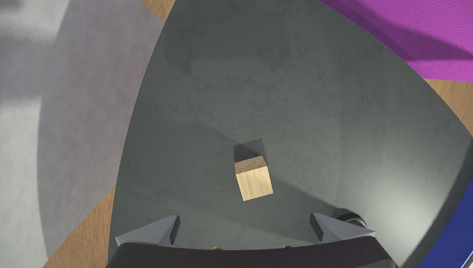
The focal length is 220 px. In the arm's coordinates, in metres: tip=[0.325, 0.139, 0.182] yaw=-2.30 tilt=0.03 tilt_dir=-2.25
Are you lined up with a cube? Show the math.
Cube: pixel (253, 178)
Where the gripper would land: (236, 151)
Gap right in the picture ≈ 0.021 m
Gap up in the picture ≈ -0.025 m
Picture right, in the arm's axes = (cos(yaw), sin(yaw)) = (cos(-2.30), sin(-2.30)) = (-0.666, -0.746)
Picture up, in the arm's axes = (-sin(yaw), cos(yaw)) = (0.746, -0.666)
Move = gap right × picture right + gap up × picture up = 0.021 × (-0.666, -0.746) + (-0.025) × (0.746, -0.666) = (-0.033, 0.001) m
New position = tip + move = (0.325, 0.139) + (-0.033, 0.001) = (0.292, 0.140) m
Distance to move = √((-0.033)² + 0.001²) = 0.033 m
Lined up (within 0.02 m)? 0.033 ≥ 0.02, so no
